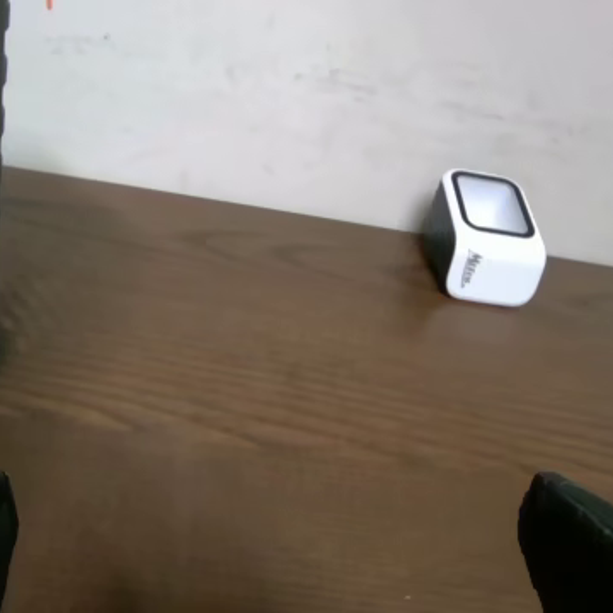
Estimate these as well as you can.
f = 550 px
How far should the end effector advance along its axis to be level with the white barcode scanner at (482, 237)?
about 38.5 cm
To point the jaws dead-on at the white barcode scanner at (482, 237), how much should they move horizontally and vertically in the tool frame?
right by 18.9 cm, then down by 8.4 cm
